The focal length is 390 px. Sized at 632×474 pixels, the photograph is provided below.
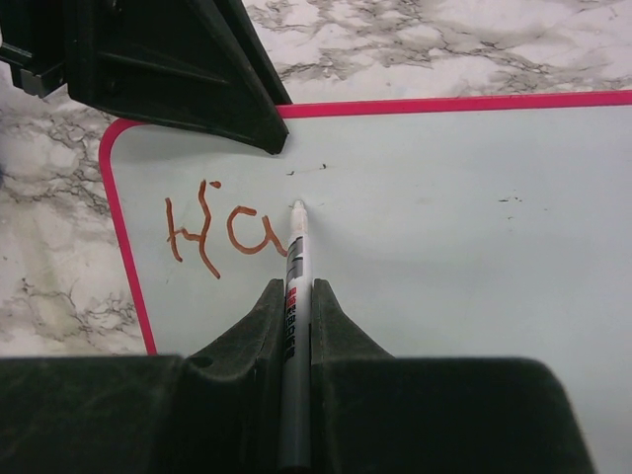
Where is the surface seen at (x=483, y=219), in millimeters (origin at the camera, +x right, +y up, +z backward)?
(79, 9, -186)

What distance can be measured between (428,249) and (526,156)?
61mm

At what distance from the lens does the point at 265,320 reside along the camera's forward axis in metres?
0.102

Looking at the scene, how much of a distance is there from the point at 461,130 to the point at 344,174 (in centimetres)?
5.6

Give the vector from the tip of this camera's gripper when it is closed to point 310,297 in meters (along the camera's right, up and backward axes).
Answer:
(0.003, 0.001, 0.024)

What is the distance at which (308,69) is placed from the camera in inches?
15.72

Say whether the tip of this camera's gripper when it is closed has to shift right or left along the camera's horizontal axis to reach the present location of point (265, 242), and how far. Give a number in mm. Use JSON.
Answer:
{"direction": "left", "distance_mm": 21}

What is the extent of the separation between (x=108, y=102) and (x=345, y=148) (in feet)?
0.331

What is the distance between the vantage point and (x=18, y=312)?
14.34 inches

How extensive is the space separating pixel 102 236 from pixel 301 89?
0.246m

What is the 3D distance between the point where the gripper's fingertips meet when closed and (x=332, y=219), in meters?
0.053

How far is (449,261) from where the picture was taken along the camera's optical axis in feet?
0.641

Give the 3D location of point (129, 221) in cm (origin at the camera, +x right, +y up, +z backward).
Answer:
(-9.7, 0.9, -19.7)

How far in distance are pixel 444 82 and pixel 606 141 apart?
0.240m

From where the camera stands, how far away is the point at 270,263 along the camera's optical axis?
20.1cm

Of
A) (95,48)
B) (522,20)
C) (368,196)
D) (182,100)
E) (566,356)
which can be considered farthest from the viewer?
(522,20)

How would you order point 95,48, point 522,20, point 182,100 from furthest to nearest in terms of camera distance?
1. point 522,20
2. point 182,100
3. point 95,48

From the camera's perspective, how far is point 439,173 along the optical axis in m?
0.179

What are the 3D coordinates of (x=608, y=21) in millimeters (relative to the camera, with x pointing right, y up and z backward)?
(287, 215, -379)

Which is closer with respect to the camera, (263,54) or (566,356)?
(263,54)

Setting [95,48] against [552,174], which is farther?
[552,174]

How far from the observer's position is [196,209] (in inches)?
7.62

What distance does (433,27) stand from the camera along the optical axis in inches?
15.65

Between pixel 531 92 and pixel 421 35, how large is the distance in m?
0.124

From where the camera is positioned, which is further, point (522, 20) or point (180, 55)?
point (522, 20)

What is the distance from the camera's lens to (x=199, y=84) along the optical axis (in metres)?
0.157

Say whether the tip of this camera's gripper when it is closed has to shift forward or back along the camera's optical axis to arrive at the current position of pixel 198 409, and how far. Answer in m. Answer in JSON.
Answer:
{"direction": "back", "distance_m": 0.112}
